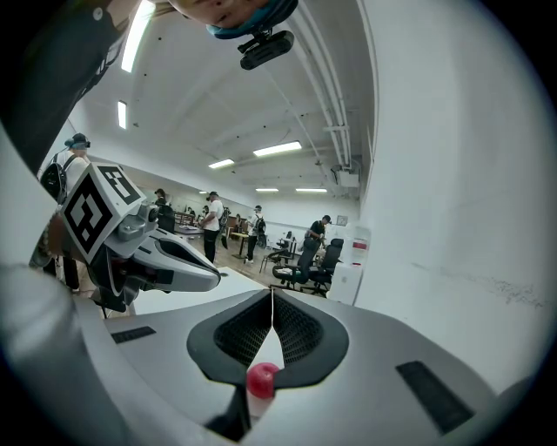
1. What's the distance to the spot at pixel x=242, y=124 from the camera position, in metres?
2.79 m
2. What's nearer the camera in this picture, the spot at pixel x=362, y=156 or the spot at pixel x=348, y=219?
The spot at pixel x=362, y=156
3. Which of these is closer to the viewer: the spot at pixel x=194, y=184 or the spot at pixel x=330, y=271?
The spot at pixel x=330, y=271
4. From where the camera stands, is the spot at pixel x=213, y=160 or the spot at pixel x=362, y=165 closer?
The spot at pixel x=362, y=165
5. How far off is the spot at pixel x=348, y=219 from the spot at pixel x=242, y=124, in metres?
4.62 m
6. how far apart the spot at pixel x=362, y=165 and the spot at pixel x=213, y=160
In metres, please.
5.35 m
